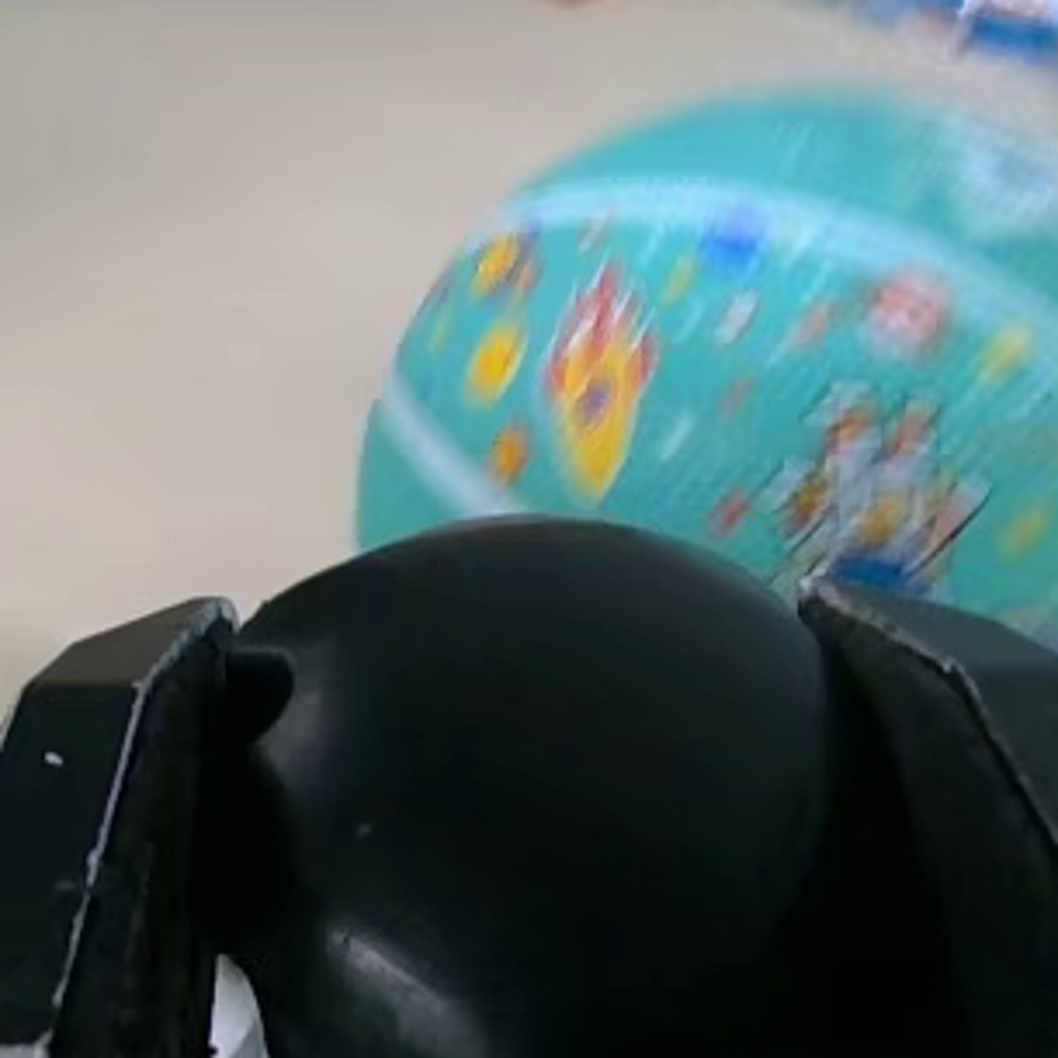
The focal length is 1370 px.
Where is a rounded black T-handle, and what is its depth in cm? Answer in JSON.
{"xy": [539, 886], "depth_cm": 7.4}
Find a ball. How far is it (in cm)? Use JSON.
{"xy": [872, 341], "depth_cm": 22.3}
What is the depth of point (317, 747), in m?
0.083
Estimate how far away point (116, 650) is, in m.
0.085
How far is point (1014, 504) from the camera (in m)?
0.219
